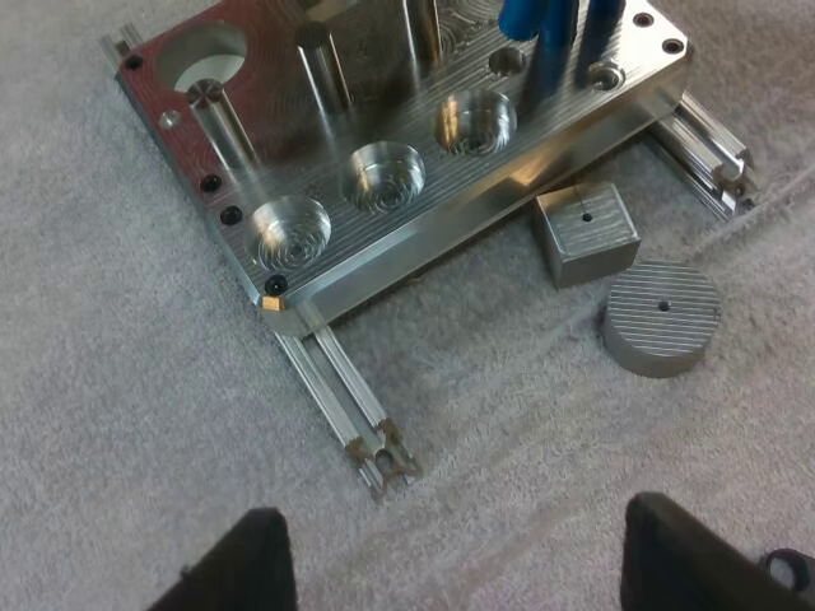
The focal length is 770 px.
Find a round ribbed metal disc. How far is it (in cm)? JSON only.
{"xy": [664, 315], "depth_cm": 35.3}
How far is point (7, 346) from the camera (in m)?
0.415
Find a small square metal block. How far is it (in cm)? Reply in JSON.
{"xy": [583, 225], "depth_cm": 37.5}
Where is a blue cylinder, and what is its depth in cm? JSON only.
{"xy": [522, 26], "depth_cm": 31.3}
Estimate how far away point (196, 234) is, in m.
0.432
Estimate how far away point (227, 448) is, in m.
0.377
